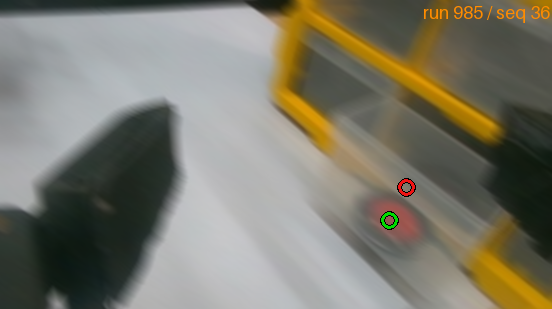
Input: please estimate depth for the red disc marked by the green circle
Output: The distance from the camera to the red disc marked by the green circle comes out to 26.7 centimetres.
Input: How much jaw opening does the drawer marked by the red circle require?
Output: Width-wise, the drawer marked by the red circle comes in at 10.9 centimetres.
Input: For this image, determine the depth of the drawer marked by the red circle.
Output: From the look of it, the drawer marked by the red circle is 24.4 centimetres from the camera.
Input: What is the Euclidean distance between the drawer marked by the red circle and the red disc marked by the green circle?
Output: Straight-line distance, the drawer marked by the red circle to the red disc marked by the green circle: 3.5 centimetres.
